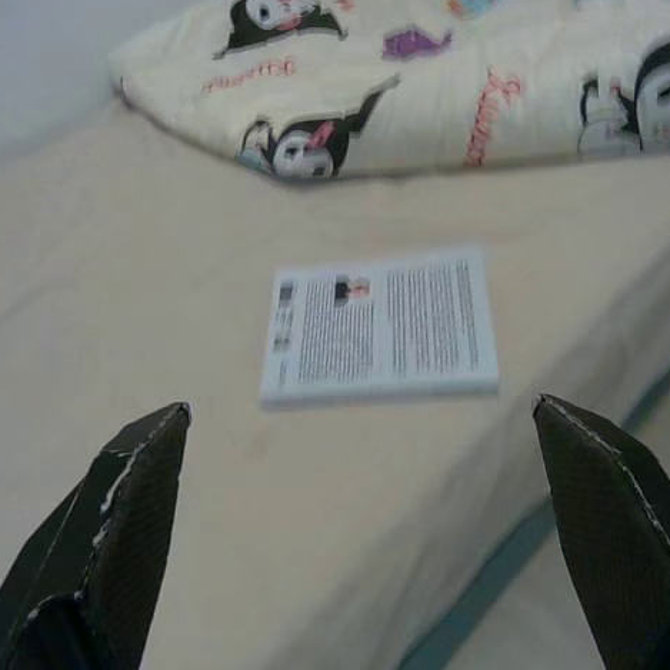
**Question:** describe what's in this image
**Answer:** A gripper with two dark fingers is open over a white book lying on a cream bedsheet, with a cartoon-print pillow behind it.

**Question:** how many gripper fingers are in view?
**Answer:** two

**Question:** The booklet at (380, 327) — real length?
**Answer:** 0.198 m

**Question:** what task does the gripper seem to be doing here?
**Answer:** reaching to pick up a book

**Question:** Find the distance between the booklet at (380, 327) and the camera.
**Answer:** 0.524 m

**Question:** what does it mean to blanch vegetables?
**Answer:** boil briefly, then chill in ice water

